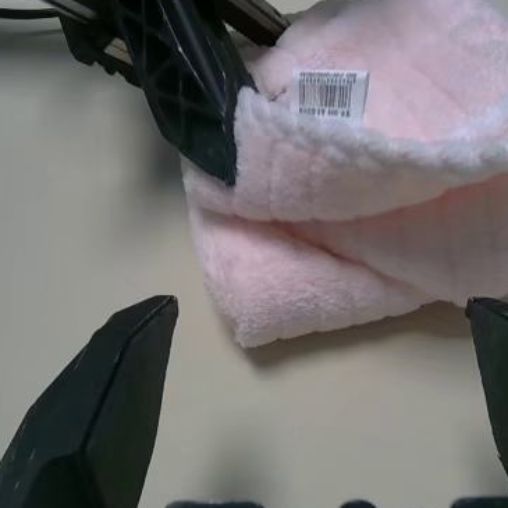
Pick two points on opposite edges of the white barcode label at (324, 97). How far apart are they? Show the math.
Real size ≈ 2.1 cm
Endpoints: (297, 97), (366, 97)
Apparent size = 366 − 297 = 69 px
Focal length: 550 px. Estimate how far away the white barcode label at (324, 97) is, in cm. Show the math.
Depth = focal length × real size ÷ apparent size = 550 × 2.1 ÷ 69 = 16.7 cm
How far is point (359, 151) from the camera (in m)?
0.139
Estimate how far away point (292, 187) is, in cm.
15.3
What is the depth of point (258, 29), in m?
0.199
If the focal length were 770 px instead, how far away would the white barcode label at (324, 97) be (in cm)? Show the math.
Depth = focal length × real size ÷ apparent size = 770 × 2.1 ÷ 69 = 23.4 cm
